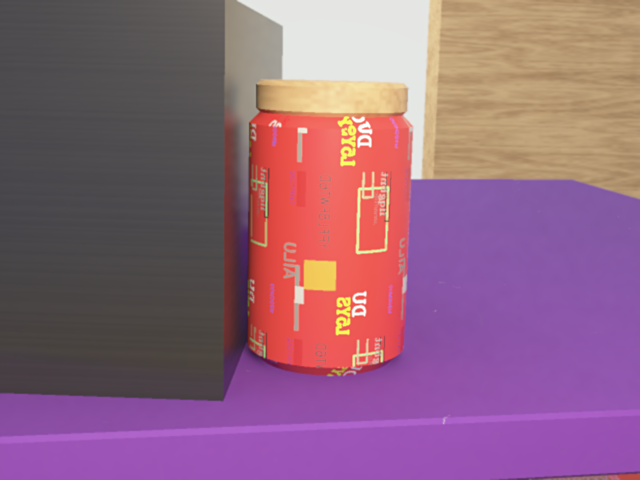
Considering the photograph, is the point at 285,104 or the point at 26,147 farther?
the point at 285,104

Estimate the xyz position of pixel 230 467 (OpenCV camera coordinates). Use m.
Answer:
(-0.036, 0.091, 0.368)

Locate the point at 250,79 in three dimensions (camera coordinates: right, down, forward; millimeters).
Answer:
(-35, -81, 460)

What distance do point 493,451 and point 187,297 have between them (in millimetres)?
145

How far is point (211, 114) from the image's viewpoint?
1.217ft

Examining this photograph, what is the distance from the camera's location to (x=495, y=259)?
0.701m

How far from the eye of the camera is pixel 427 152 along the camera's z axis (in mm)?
2259

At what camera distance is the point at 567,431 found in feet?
1.280

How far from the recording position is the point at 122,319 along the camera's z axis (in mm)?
389

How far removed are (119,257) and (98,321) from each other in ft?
0.097

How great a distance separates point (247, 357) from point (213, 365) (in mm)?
63

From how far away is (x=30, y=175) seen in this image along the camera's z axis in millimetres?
379

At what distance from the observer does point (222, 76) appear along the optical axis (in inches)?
14.49

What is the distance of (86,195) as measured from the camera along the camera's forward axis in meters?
0.379

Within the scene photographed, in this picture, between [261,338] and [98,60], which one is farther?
[261,338]

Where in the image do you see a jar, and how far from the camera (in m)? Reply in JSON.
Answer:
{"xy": [328, 224], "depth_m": 0.410}

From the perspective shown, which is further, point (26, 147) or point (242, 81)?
point (242, 81)

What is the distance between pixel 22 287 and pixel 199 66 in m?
0.120
